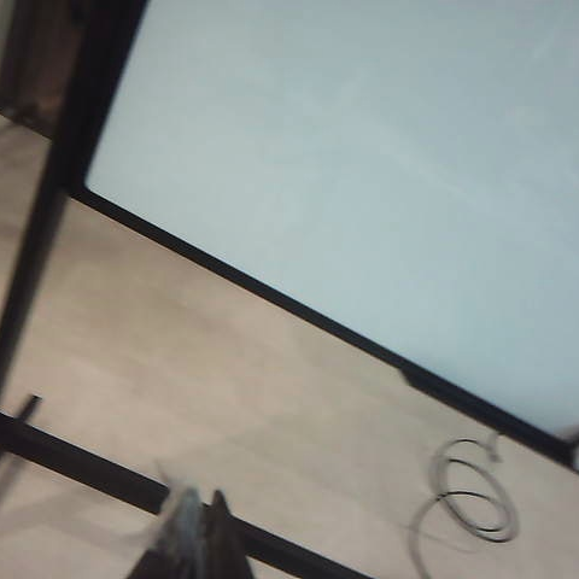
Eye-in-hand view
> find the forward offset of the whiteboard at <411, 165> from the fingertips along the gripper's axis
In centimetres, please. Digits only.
41.6
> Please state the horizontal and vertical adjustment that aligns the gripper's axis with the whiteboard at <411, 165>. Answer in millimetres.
right by 144; down by 59
